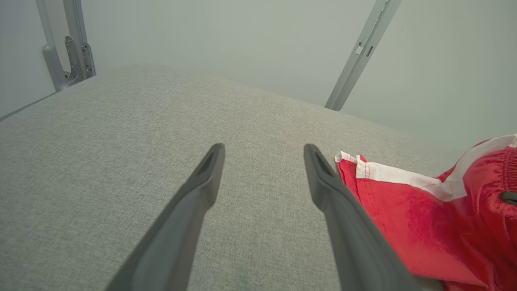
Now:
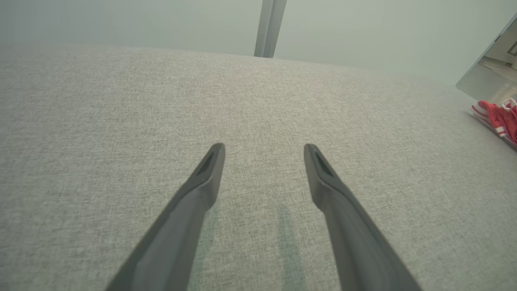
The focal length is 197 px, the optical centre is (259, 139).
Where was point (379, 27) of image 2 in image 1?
[444, 106]
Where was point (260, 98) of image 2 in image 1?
[340, 140]
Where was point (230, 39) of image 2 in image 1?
[309, 91]
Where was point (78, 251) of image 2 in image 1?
[260, 183]
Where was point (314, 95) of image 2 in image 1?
[377, 147]
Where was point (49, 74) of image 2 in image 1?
[225, 97]
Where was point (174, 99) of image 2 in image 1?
[291, 128]
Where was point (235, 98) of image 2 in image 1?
[325, 136]
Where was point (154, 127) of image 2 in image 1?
[284, 140]
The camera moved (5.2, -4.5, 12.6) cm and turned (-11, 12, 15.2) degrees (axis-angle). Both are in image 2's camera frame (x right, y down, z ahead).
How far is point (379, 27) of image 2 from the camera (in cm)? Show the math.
Match in image 1: (444, 106)
Lens distortion: too large to triangulate
Estimated depth ≈ 63.6 cm
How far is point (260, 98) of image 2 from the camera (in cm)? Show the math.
Match in image 1: (340, 140)
Lens distortion: small
With the camera's turn undone = (340, 140) rotated by (11, -12, -15.2) degrees = (289, 88)
Disparity in x = 289 − 260 = 29 px
Pixels from centre = 289 − 259 = 30 px
Depth = (focal length × move right − pixels from centre × move ahead) / disparity = (197 × 5.2 − 30 × 12.6) / 29 = (1024.4 − 378) / 29 = 646.4 / 29 = 22.3 cm
